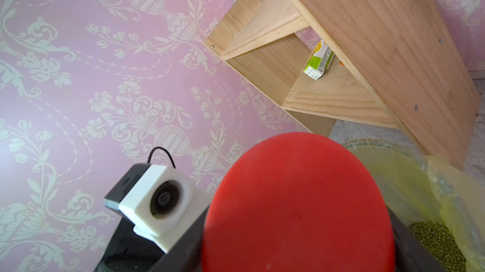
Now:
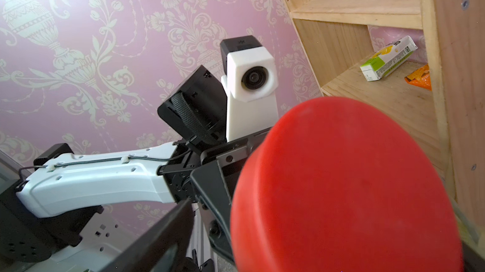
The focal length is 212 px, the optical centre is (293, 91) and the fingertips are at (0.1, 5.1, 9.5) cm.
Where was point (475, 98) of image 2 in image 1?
[383, 55]
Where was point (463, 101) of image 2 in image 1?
[374, 62]
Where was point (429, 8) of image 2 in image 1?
[303, 9]
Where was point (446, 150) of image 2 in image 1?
[385, 106]
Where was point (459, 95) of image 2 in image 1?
[368, 59]
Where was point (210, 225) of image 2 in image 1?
out of view
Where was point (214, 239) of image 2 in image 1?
out of view
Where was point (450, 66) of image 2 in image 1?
[346, 42]
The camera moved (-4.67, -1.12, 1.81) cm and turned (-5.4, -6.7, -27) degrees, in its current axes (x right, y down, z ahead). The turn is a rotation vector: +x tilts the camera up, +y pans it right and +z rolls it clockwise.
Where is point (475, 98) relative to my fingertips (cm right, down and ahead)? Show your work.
In image 1: (383, 55)
Lens distortion: small
Without the rotation = (383, 55) rotated by (5.4, 6.7, 27) degrees = (426, 86)
Shift in x = 426 − 475 = -49 px
Pixels from centre = 426 − 293 = 133 px
Depth = (focal length × move right − pixels from centre × move ahead) / shift = (212 × (-4.67) − 133 × 1.81) / (-49) = (-990.04 − 240.73) / (-49) = -1230.77 / (-49) = 25.1 cm
Right of the camera = (x − centre x) × depth / focal length = (475 − 293) × 25.1 / 212 = 21.5 cm
Down from the camera = (y − centre y) × depth / focal length = (98 − 91) × 25.1 / 212 = 0.8 cm
From the fingertips = (right, down, depth) − fingertips = (21.5, 0.8, 25.1) − (0.1, 5.1, 9.5) = (21.4, -4.3, 15.6) cm
Between the fingers? no
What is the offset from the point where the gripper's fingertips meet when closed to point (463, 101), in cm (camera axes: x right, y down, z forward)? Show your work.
In image 1: (374, 62)
Lens distortion: small
Without the rotation = (374, 62) rotated by (5.4, 6.7, 27) degrees = (413, 89)
Shift in x = 413 − 463 = -50 px
Pixels from centre = 413 − 293 = 120 px
Depth = (focal length × move right − pixels from centre × move ahead) / shift = (212 × (-4.67) − 120 × 1.81) / (-50) = (-990.04 − 217.2) / (-50) = -1207.24 / (-50) = 24.1 cm
Right of the camera ≈ 19.2 cm
Down from the camera ≈ 1.0 cm
From the fingertips = (right, down, depth) − fingertips = (19.2, 1.0, 24.1) − (0.1, 5.1, 9.5) = (19.1, -4.1, 14.6) cm
Between the fingers? no
